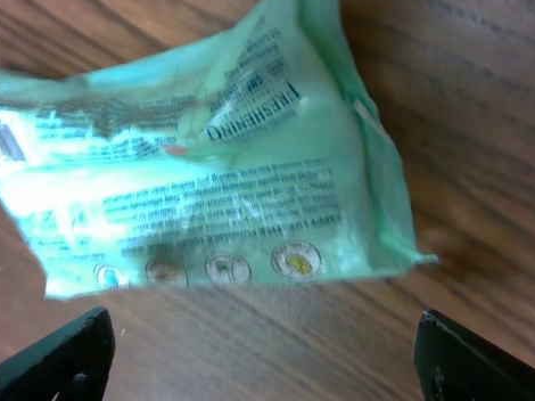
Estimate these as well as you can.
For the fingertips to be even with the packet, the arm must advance 1.0 cm.
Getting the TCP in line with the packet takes 1.6 cm left and 4.1 cm up.
